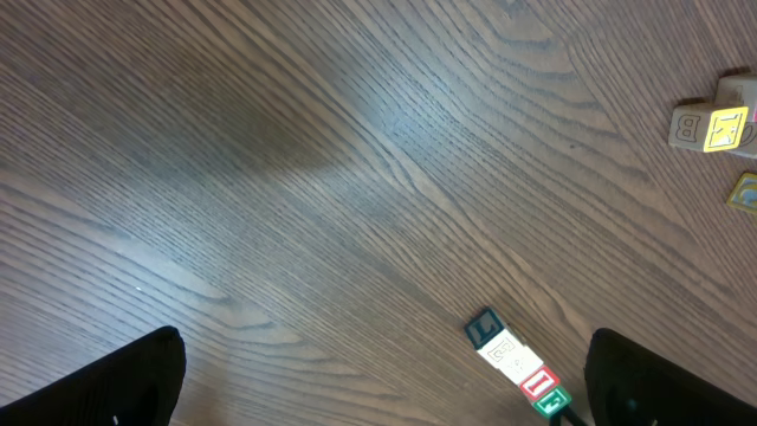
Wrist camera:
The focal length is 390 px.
(1) Which way should the camera turn, right or left, for the yellow-topped cube at (707, 124) to leave the frame before whatever is at the centre of the current view does?
(1) right (2) left
Solution: (2)
(2) To tow the green block at (556, 400) over to the yellow-topped cube at (707, 124), which way should the robot drag it, right or left?
(1) right (2) left
Solution: (1)
(3) Suppose the green block at (556, 400) gets nudged to the left in the picture; would it end up more centred?
(1) yes (2) no
Solution: (1)
(4) Suppose you tipped the photo onto its side so its top edge faced right. Which of the yellow-topped cube at (707, 124) or the green block at (556, 400) would sit nearer the right edge?
(1) the yellow-topped cube (2) the green block
Solution: (1)
